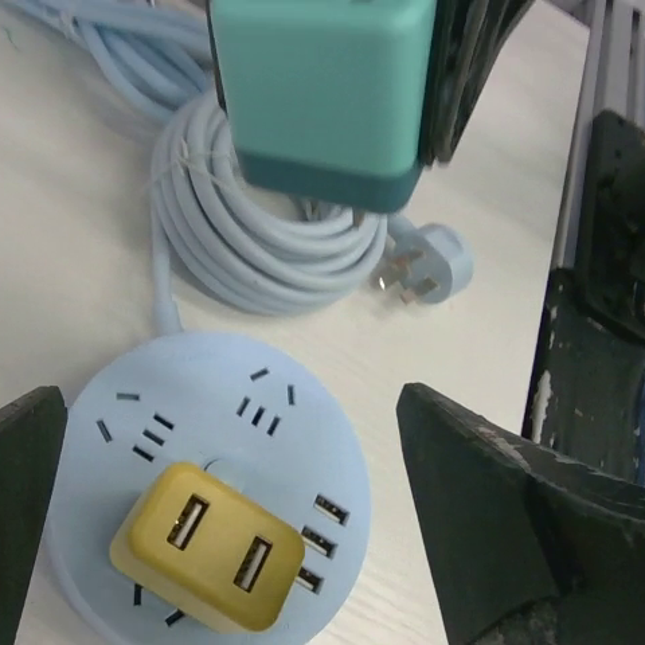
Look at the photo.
What horizontal direction, left or right, takes the yellow plug at 203,547 to the teal plug at 323,59 in this picture? -> right
Quick one: in the image, is the teal plug at 323,59 down or up from the yellow plug at 203,547? -> up
